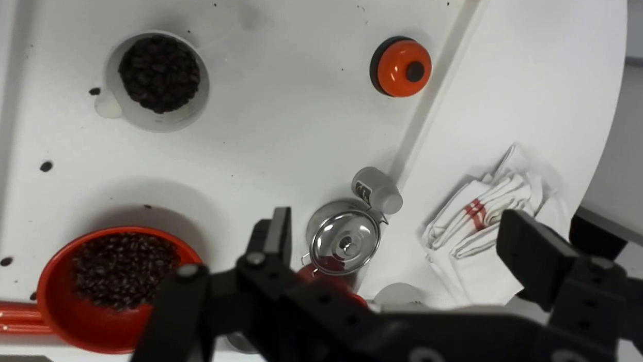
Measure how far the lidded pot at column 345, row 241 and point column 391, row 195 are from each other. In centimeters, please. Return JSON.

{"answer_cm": 8.9}

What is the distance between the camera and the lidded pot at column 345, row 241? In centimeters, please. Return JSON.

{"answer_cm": 50.3}

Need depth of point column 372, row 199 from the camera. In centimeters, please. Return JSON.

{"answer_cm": 48.1}

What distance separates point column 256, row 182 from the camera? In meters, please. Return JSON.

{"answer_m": 0.469}

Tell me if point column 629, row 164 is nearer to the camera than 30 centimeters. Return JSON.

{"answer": false}

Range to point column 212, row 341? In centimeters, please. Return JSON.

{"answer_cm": 11.1}

